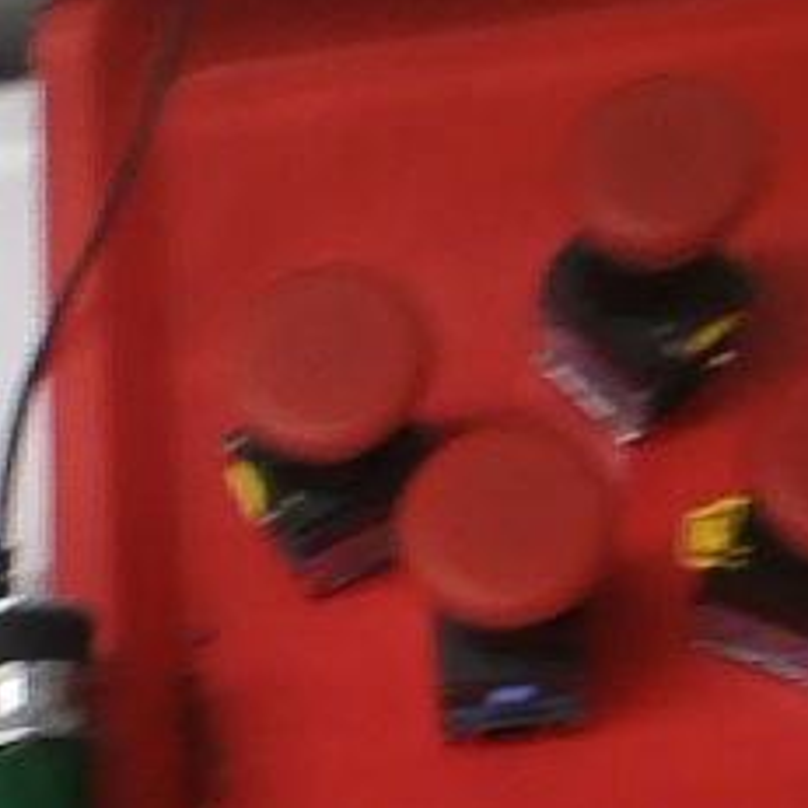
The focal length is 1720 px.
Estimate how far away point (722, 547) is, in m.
0.333
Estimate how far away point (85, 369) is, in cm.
36.9
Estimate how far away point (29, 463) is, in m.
0.391
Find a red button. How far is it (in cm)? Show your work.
Location: (508, 512)
Edges: (400, 528), (613, 528)
Span in the image = 613 - 400 = 213 px
Real span ~ 3.7 cm
Depth = focal length * real span / span in the image = 1720 * 3.7 / 213 = 29.9 cm
